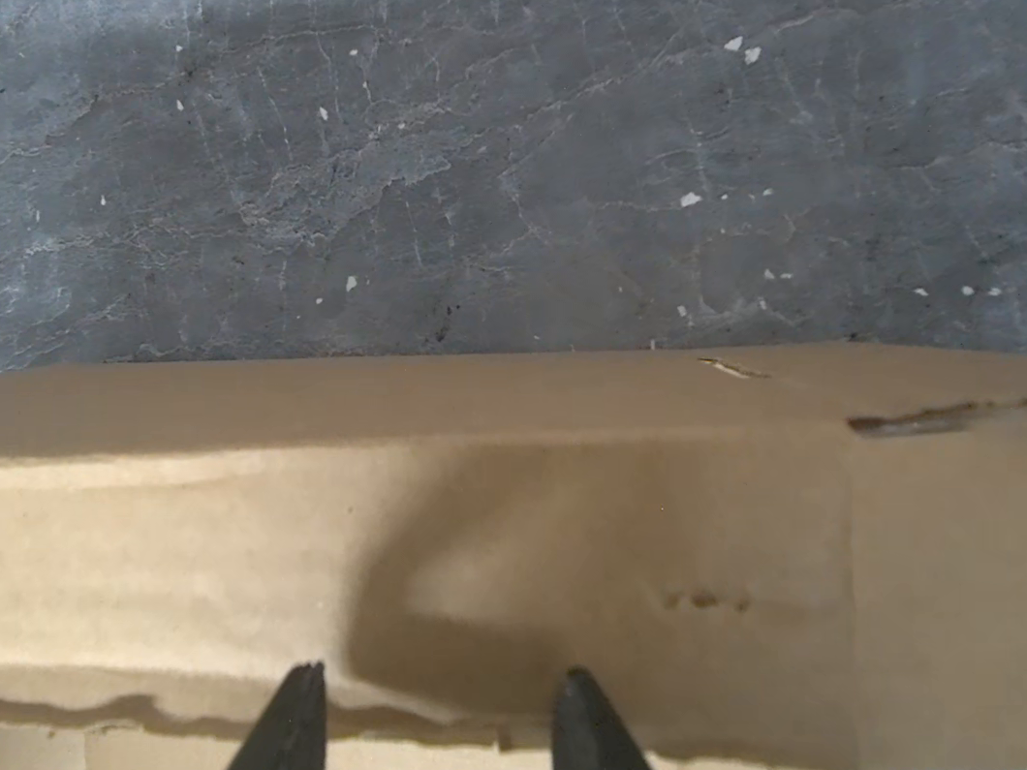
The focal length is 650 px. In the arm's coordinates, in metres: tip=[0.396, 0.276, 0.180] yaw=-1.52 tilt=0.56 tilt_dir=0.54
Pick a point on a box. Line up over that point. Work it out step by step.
Box: pixel (444, 561)
Where the gripper would land: (440, 680)
Gap right in the image: about 0.001 m
Gap up in the image: about 0.017 m
Image right, in the arm's axes = (cos(yaw), sin(yaw)) = (cos(-1.52), sin(-1.52)) = (0.051, -0.999)
Image up, in the arm's axes = (-sin(yaw), cos(yaw)) = (0.999, 0.051)
Move = gap right * image right + gap up * image up = 0.001 * (0.051, -0.999) + 0.017 * (0.999, 0.051) = (0.017, 0.000) m
Goal = tip + move = (0.396, 0.276) + (0.017, 0.000) = (0.413, 0.276) m
Distance to move = sqrt(0.017^2 + 0.000^2) = 0.017 m
Already lined up (within 0.02 m)? 0.017 < 0.02, so yes
